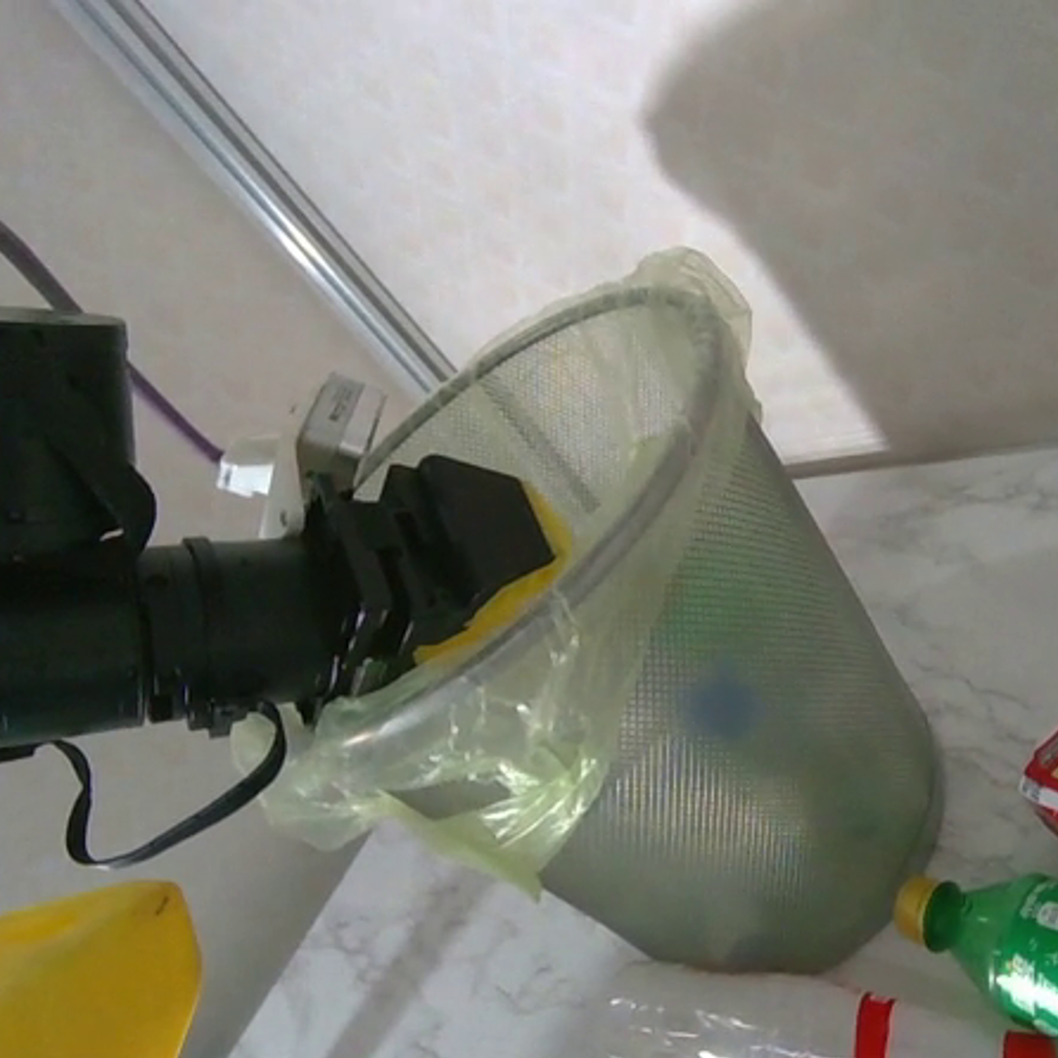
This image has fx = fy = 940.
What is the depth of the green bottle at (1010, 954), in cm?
36.9
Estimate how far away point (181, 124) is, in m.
0.75
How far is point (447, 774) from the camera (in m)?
0.31
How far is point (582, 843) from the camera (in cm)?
36.7
